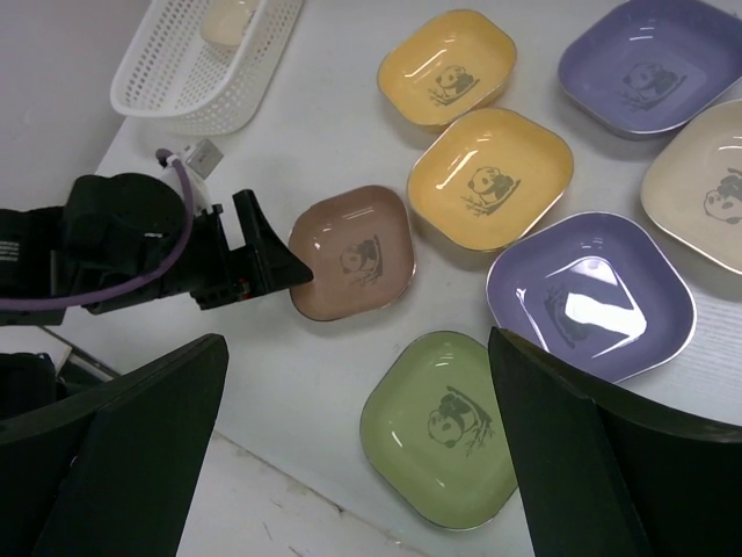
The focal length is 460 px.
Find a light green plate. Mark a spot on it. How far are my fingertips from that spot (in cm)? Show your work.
Where the fingertips would meet: at (357, 341), depth ≈ 14.9 cm
Light green plate: at (431, 426), depth ≈ 41.6 cm
Ahead = object depth - fingertip depth = 41.6 - 14.9 = 26.7 cm
Right of the fingertips ≈ 5.8 cm
Down from the fingertips ≈ 11.2 cm
Distance = sqrt(ahead^2 + right^2 + down^2) = sqrt(26.7^2 + 5.8^2 + 11.2^2) = 29.5 cm
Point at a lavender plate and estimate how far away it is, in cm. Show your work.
Pixel: (586, 289)
Opposite edges: (552, 226), (628, 376)
Span in pixels = sqrt((628 - 552)^2 + (376 - 226)^2) = 168 px
Actual span ≈ 14.0 cm
Depth = focal length * actual span / span in pixels = 460 * 14.0 / 168 = 38.3 cm
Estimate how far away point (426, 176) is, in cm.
48.5
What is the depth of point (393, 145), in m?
0.544
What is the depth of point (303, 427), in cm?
47.0
